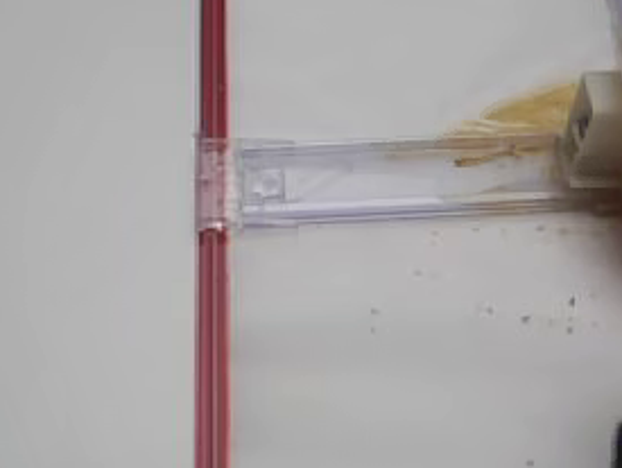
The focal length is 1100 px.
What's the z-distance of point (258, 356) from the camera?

36.3 centimeters

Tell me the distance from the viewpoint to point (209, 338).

36.3 centimeters

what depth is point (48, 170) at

40.2 centimeters

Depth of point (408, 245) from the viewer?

38.7 centimeters

